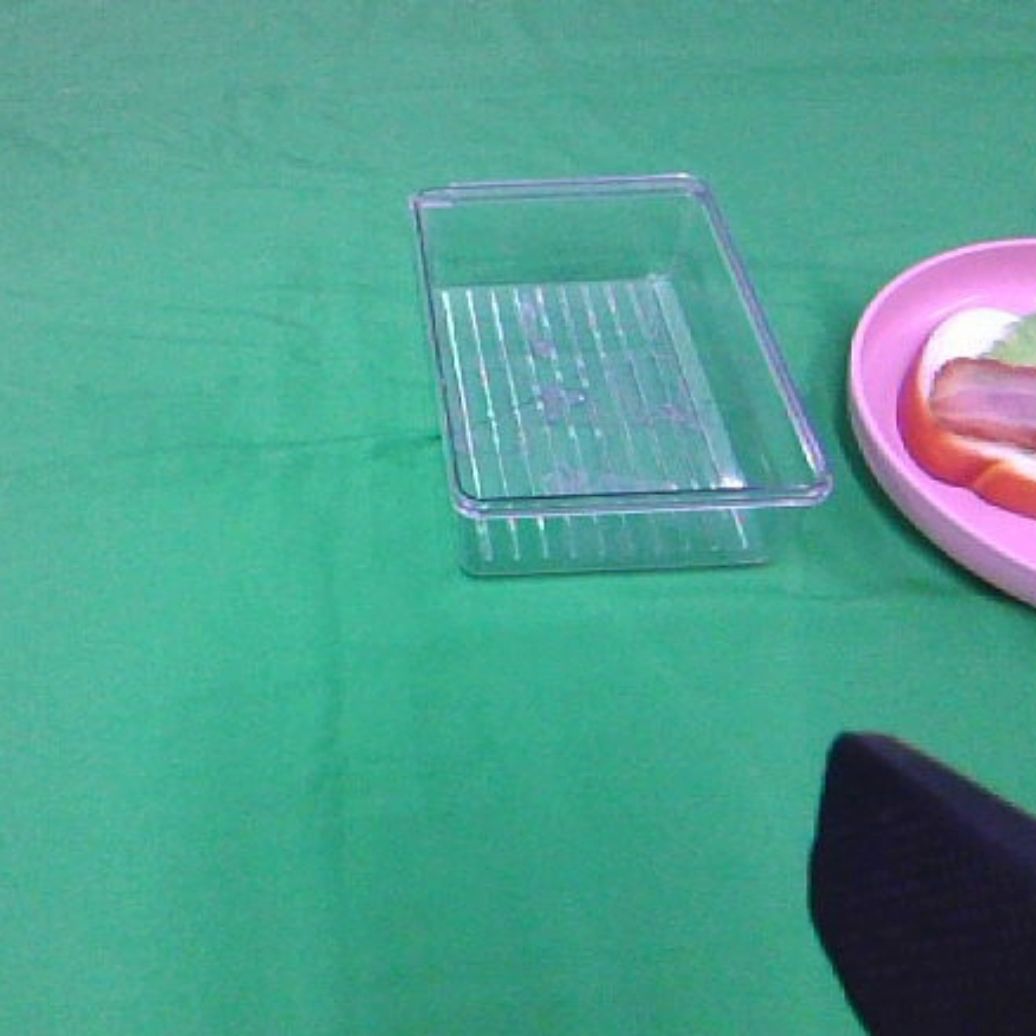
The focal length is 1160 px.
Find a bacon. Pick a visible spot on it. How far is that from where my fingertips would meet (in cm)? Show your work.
Where the fingertips would meet: pixel (347, 822), depth ≈ 12.1 cm
Bacon: pixel (1027, 408), depth ≈ 44.7 cm
Ahead = object depth − fingertip depth = 44.7 − 12.1 = 32.6 cm
Right of the fingertips ≈ 25.8 cm
Down from the fingertips ≈ -7.3 cm
Total distance = √(ahead² + right² + down²) = √(32.6² + 25.8² + (-7.3)²) = 42.2 cm
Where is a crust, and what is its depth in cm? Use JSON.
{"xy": [954, 460], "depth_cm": 46.0}
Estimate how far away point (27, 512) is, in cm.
46.5
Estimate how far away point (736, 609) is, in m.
0.43
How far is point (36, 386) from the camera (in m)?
0.51
